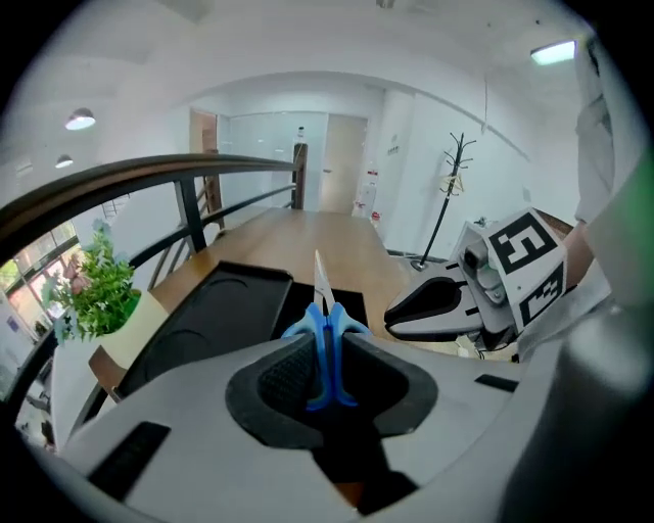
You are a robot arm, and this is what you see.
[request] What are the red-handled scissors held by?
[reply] The handles are blue; a gripper holds them.
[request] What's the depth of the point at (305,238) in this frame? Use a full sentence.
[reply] Seen from the camera, the point at (305,238) lies at a depth of 2.0 ft.
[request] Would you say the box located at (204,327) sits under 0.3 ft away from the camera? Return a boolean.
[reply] False
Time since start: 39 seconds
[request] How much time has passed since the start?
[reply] 39 seconds have passed since the start.
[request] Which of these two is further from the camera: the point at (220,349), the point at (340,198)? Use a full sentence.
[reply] Between the point at (220,349) and the point at (340,198), the greater distance from the camera belongs to the point at (340,198).
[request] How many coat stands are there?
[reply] Just one.
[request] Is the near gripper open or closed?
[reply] It is closed on the scissors.
